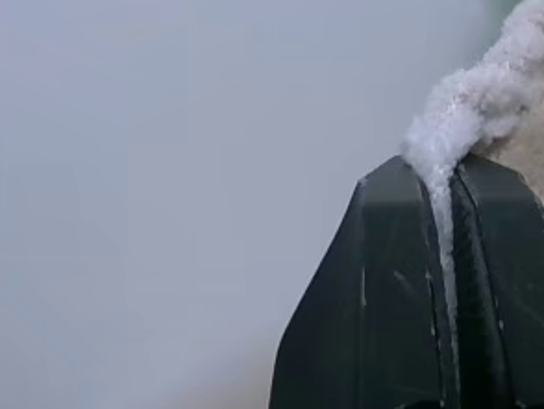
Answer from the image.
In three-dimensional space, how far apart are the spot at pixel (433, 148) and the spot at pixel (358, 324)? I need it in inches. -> I'd say 1.2 in.
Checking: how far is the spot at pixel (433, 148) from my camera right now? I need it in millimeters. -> It's about 90 mm away.
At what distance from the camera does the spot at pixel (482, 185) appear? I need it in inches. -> Roughly 3.2 in.
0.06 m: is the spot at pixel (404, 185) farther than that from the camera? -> yes
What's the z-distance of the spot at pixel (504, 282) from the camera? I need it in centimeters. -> Somewhere near 7.0 cm.
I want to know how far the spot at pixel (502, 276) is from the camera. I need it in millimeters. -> It's about 70 mm away.
